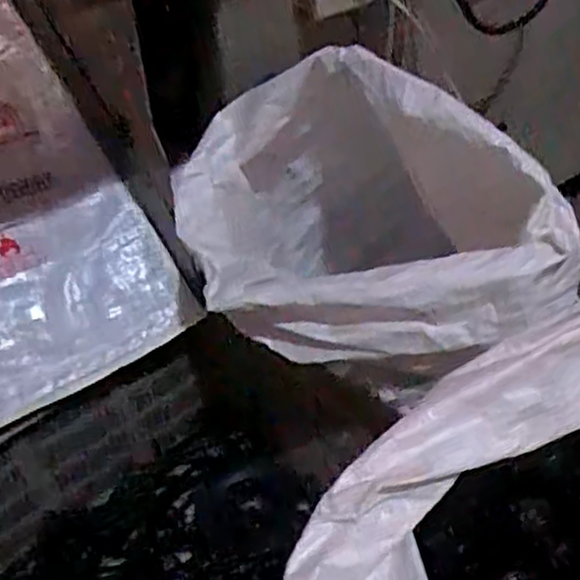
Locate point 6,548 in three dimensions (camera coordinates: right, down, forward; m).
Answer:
(-0.336, 0.312, 0.913)

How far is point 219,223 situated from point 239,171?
65 millimetres

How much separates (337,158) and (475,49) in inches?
13.60

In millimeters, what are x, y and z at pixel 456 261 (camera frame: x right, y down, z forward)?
(142, -25, 596)

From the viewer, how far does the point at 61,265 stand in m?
0.915

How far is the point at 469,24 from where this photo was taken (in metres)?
0.962

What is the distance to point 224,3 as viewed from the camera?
0.779 m

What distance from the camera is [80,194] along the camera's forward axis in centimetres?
93.5

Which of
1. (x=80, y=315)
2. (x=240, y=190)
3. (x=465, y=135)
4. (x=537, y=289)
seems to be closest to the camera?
(x=537, y=289)

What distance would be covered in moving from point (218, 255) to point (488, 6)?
1.696ft

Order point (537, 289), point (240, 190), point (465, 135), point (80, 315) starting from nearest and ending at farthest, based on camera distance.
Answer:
point (537, 289), point (465, 135), point (240, 190), point (80, 315)

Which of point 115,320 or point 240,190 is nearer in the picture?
point 240,190

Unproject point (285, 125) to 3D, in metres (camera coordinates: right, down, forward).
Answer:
(-0.003, -0.172, 0.760)

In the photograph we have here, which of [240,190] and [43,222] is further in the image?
[43,222]

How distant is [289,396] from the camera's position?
3.340ft

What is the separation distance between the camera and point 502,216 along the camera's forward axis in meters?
0.920

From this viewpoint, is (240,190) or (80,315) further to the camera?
(80,315)

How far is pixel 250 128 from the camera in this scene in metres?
0.765

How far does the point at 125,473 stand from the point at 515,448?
0.636 metres

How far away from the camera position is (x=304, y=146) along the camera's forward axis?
0.800m

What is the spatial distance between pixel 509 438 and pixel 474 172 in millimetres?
459

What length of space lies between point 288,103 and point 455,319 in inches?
11.55

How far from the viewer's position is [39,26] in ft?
3.435
